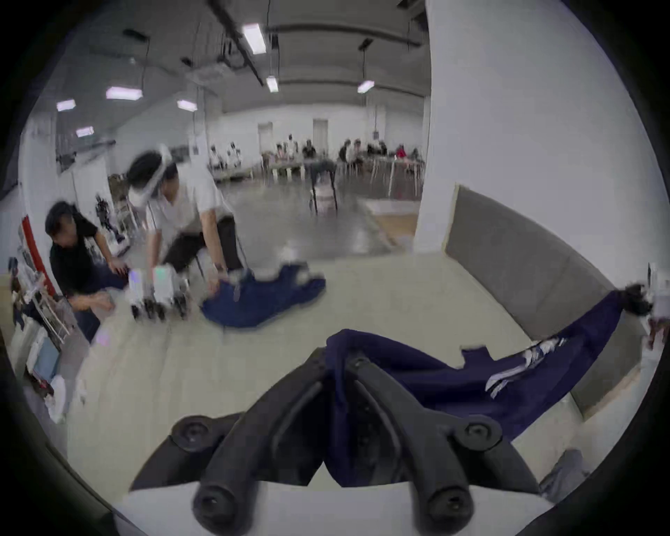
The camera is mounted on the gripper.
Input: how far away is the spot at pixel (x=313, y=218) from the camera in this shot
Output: about 2915 millimetres
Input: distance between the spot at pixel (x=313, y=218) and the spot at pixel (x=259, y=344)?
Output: about 2551 millimetres
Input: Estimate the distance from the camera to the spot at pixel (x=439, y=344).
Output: about 561 millimetres
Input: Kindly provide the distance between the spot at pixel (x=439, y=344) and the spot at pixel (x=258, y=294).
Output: about 657 millimetres
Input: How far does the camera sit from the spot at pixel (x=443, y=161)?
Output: about 1023 millimetres
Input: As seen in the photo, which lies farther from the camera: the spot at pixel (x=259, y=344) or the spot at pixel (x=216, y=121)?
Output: the spot at pixel (x=216, y=121)
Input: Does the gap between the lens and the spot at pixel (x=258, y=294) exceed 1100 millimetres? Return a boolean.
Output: false
